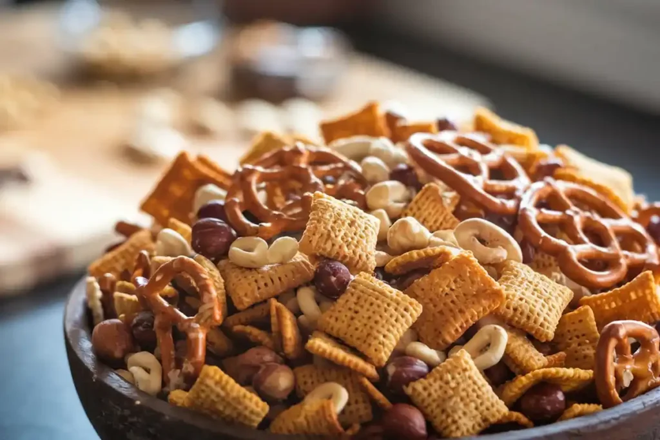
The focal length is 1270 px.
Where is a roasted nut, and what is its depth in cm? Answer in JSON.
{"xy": [543, 403], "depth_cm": 29.0}
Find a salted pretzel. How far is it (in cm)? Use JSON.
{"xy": [178, 317], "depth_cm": 30.3}
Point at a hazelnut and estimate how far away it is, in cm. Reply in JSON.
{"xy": [111, 341], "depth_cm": 30.7}
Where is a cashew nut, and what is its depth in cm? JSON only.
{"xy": [491, 239], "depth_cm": 31.9}
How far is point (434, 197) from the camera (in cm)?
32.9
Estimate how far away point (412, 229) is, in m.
0.313
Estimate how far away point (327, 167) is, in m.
0.341
